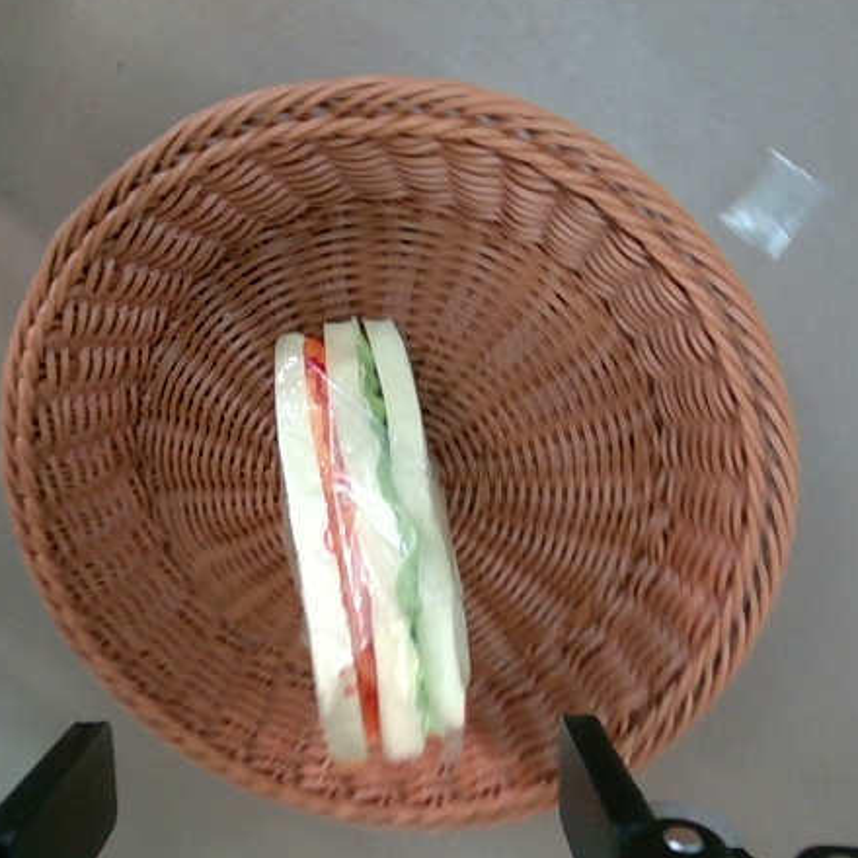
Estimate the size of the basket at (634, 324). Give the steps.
Physical size ≈ 29.1 cm
Opposite edges: (2, 452), (796, 452)
Size in the image = 796 - 2 = 794 px
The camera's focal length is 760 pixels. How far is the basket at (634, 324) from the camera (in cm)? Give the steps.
Distance = focal length × physical size / size in the image = 760 × 29.1 / 794 = 27.9 cm
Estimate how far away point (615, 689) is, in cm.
31.0
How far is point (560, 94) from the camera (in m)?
0.278
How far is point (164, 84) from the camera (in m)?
0.296
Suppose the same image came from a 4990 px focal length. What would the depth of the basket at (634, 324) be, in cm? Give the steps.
Distance = focal length × physical size / size in the image = 4990 × 29.1 / 794 = 182.9 cm
